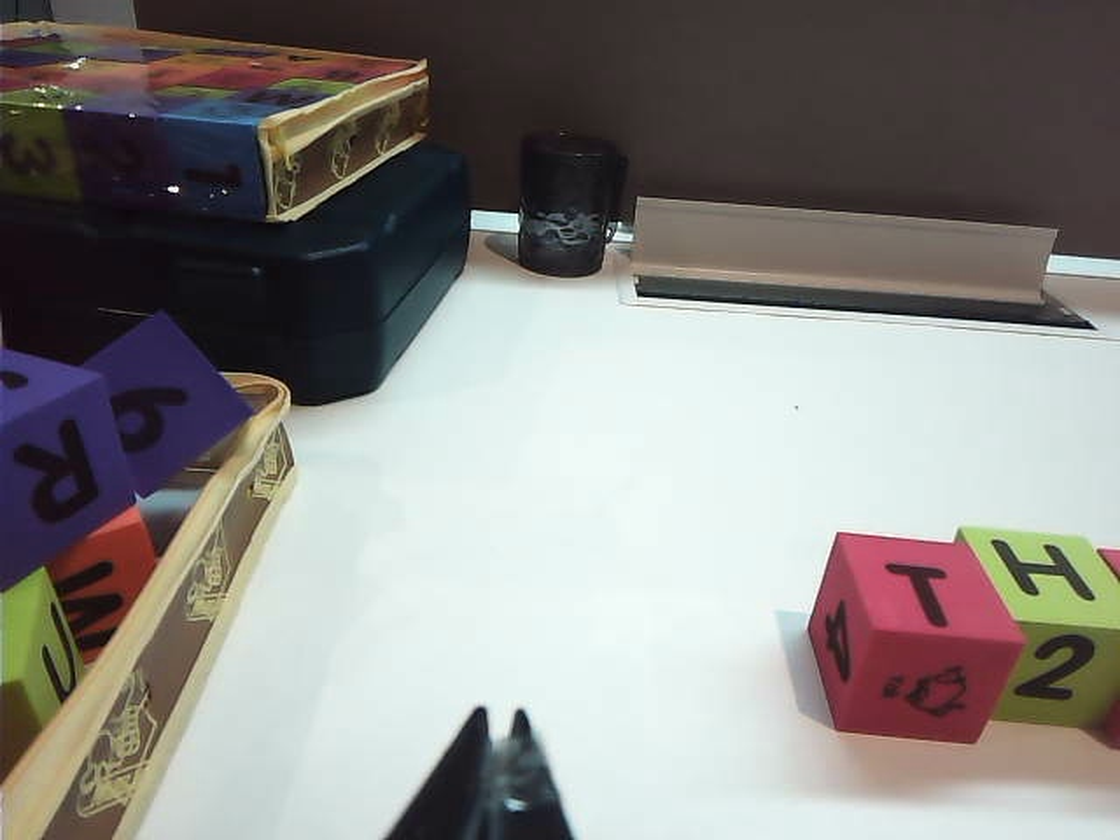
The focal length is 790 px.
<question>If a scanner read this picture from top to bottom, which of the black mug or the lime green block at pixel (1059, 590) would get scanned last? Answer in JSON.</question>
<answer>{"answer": "the lime green block"}</answer>
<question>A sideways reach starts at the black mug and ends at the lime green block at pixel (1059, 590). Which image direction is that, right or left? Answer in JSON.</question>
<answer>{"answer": "right"}</answer>
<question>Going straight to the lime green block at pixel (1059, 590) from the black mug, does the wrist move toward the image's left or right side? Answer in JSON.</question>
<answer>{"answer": "right"}</answer>
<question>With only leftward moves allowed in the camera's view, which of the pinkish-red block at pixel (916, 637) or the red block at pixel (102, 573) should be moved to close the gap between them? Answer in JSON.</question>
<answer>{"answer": "the pinkish-red block"}</answer>
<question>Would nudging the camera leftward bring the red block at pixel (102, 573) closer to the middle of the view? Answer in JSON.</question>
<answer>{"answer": "yes"}</answer>
